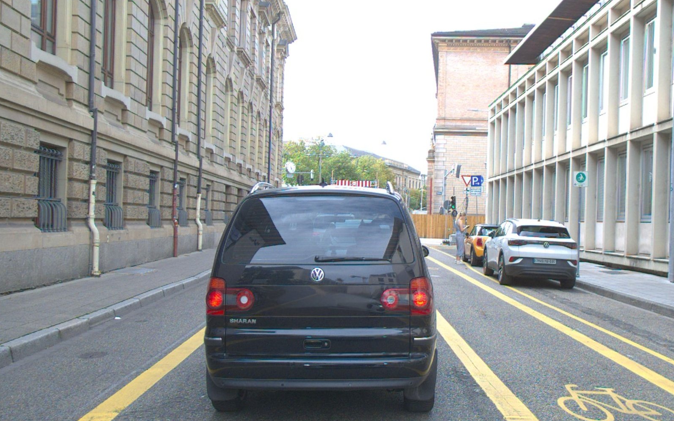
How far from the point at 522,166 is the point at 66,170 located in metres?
27.5

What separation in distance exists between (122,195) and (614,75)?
1637 cm

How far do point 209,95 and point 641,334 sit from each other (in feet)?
74.7

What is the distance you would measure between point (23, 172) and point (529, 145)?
90.1ft

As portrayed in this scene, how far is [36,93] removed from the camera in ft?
40.9

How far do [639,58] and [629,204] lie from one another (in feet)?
14.3

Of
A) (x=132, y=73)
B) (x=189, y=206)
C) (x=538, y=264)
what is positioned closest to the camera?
(x=538, y=264)

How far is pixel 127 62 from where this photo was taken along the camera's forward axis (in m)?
18.0

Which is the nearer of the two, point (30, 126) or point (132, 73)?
point (30, 126)

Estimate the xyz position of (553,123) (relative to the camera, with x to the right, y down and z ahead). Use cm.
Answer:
(988, -381, 3084)

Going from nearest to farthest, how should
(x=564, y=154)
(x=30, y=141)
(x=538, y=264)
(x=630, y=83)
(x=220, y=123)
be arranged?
(x=30, y=141), (x=538, y=264), (x=630, y=83), (x=564, y=154), (x=220, y=123)

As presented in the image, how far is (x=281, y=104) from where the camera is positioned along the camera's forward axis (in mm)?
50060

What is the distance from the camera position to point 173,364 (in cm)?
732

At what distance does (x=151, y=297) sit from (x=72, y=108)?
4349 millimetres

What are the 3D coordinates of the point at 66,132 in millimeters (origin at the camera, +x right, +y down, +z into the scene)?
(-5361, -1471, 13817)

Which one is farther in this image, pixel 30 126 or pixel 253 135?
pixel 253 135

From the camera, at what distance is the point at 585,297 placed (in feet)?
47.6

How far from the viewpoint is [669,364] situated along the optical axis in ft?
25.1

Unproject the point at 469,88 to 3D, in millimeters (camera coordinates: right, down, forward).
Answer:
(12471, -10986, 64242)

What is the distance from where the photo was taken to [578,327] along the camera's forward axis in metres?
10.2

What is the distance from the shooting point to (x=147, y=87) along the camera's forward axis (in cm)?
1939

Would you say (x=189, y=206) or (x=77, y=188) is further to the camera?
(x=189, y=206)

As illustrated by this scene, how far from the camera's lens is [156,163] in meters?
20.3
